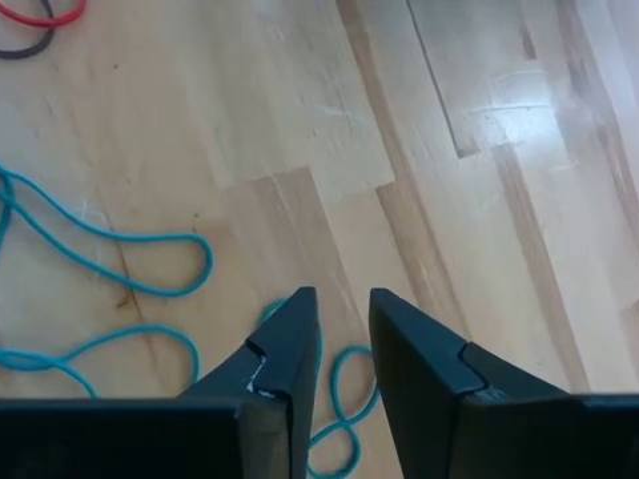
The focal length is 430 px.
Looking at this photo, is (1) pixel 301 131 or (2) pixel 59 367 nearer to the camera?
(2) pixel 59 367

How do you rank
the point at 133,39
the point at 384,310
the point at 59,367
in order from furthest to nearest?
the point at 133,39, the point at 59,367, the point at 384,310

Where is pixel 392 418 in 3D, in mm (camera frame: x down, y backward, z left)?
(38, -91, -15)

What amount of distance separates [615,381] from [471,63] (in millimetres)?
217

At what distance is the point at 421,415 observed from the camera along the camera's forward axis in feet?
0.244

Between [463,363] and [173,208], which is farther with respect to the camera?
[173,208]

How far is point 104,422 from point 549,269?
0.273m

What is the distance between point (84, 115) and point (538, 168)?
0.245 m

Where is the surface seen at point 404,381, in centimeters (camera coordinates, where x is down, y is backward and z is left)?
(2.7, -8.2, -1.6)

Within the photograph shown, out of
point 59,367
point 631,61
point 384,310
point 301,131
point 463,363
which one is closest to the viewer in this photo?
point 463,363

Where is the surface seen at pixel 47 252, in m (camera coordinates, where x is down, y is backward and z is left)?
(0.005, -0.154, 0.099)

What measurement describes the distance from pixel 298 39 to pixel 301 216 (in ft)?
0.280

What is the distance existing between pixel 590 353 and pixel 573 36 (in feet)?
0.680

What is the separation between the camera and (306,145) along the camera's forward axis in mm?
201

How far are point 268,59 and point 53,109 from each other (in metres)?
0.092

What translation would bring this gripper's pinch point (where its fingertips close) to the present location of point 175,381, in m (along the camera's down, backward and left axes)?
(0.037, -0.058, 0.065)

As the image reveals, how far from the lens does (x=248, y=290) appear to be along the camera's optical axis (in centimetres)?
18.4

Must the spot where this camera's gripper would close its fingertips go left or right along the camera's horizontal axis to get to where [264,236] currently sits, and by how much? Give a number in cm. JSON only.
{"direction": "left", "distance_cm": 3.3}

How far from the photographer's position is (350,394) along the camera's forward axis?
0.199 m

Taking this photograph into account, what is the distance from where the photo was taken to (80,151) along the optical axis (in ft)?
0.532

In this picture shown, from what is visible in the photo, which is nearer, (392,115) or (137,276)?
(137,276)

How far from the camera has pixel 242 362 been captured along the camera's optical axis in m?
0.067

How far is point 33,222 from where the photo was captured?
152mm

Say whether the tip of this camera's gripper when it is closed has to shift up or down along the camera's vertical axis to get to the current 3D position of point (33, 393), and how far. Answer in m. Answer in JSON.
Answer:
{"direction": "down", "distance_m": 0.036}

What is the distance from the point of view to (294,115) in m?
0.200

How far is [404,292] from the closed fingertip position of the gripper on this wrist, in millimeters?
112

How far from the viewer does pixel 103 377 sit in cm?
15.8
